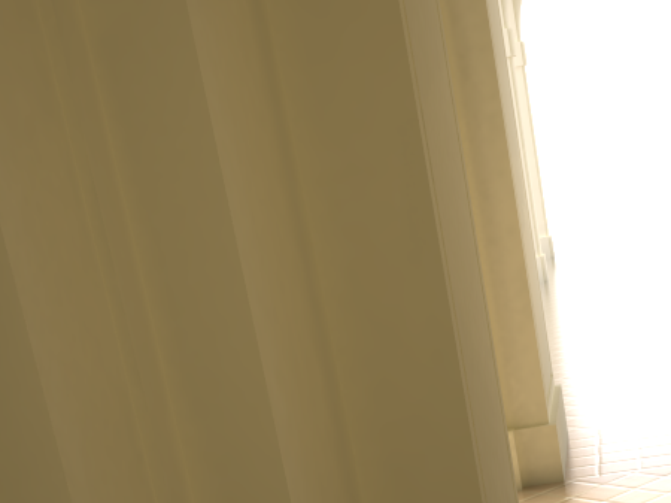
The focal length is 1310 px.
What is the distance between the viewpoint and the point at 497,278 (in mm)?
9227

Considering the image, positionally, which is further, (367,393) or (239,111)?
(367,393)

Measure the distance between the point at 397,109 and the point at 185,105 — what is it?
110 cm

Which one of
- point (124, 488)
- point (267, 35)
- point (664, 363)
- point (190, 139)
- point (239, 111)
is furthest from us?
point (664, 363)

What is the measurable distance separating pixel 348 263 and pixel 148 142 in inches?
45.5

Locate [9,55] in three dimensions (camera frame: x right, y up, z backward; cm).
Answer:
(-80, 47, -343)

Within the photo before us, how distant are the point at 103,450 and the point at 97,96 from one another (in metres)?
1.02

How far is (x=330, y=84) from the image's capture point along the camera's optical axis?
477 centimetres

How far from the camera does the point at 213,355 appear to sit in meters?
3.90

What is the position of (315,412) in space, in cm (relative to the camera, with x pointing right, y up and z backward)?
(-7, -54, -441)

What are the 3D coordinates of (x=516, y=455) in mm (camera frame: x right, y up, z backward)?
(1287, -1423, -9177)

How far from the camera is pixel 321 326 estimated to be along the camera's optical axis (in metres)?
4.73

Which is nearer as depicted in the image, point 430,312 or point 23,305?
point 23,305

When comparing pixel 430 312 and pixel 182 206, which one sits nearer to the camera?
pixel 182 206

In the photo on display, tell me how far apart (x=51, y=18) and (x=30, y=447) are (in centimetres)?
116

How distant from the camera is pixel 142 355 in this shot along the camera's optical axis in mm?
3786

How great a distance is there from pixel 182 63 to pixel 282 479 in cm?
121

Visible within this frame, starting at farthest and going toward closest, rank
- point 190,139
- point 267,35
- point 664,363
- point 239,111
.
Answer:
point 664,363 > point 267,35 > point 239,111 > point 190,139

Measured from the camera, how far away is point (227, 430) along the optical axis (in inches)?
154

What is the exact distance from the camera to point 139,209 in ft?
12.8

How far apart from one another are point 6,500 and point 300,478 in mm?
1093

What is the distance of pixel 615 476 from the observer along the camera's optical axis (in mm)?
9072

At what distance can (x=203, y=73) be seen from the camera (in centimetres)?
385
